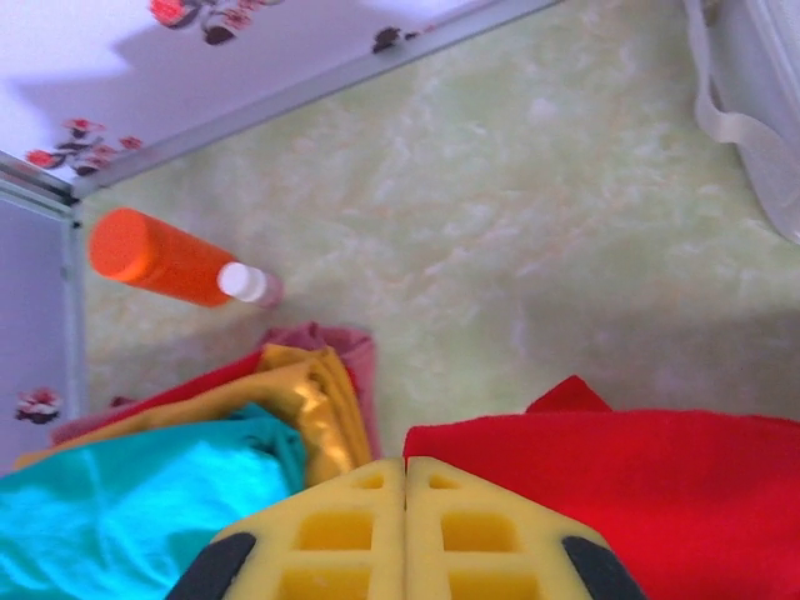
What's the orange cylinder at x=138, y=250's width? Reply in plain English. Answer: The span of the orange cylinder at x=138, y=250 from edge to edge is 48mm.
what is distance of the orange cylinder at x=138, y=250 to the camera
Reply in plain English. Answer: The orange cylinder at x=138, y=250 appears at a camera distance of 328mm.
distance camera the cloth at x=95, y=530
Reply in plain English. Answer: In camera coordinates, the cloth at x=95, y=530 has a depth of 303mm.
